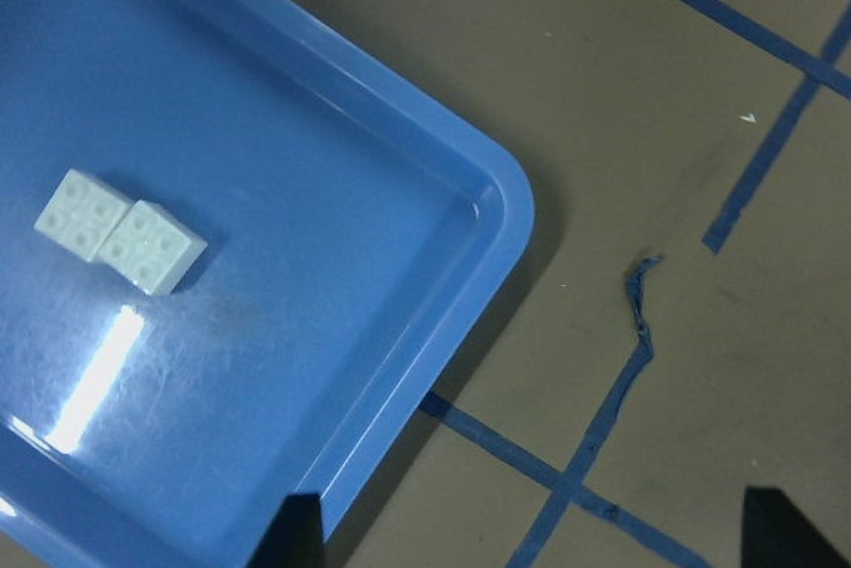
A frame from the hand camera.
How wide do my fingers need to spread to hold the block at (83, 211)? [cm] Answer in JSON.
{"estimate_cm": 3.1}
